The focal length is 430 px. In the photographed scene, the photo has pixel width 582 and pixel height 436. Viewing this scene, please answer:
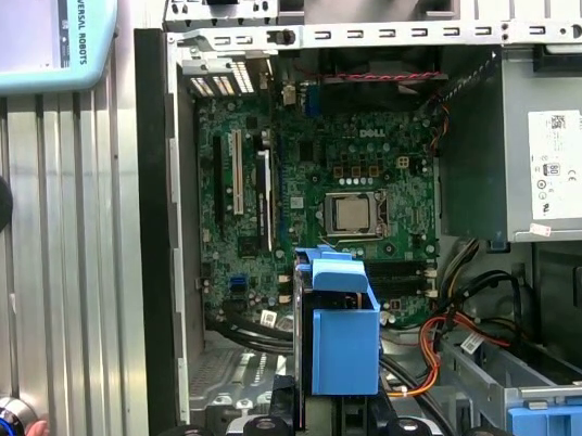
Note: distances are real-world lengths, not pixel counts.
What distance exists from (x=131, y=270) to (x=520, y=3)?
514 millimetres

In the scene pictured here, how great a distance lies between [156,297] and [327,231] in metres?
0.199

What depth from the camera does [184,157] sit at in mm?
404

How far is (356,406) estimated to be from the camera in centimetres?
12.5

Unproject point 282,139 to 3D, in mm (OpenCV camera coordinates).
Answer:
(-8, -81, 445)

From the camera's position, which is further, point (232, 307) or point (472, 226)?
point (232, 307)

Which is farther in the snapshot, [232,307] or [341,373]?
[232,307]

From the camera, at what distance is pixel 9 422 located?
44.6 cm

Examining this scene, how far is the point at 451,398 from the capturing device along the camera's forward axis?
0.389 metres

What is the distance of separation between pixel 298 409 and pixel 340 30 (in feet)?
0.815

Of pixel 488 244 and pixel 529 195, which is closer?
pixel 529 195

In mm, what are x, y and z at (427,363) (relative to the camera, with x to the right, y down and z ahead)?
(129, 139, 401)

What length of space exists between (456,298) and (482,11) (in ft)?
1.029

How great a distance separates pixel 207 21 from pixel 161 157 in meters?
0.120

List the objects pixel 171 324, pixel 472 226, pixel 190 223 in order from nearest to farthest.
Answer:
pixel 171 324, pixel 472 226, pixel 190 223

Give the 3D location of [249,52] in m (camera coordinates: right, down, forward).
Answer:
(-0.029, -0.114, 0.297)

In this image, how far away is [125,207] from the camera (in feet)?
1.532

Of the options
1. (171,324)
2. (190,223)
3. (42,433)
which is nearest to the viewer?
(171,324)

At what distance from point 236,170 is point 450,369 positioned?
0.285 metres

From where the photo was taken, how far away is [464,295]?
0.435 m

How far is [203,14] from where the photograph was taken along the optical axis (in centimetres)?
33.4

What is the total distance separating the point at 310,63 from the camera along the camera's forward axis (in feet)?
1.050

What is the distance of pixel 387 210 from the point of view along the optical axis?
1.445 feet
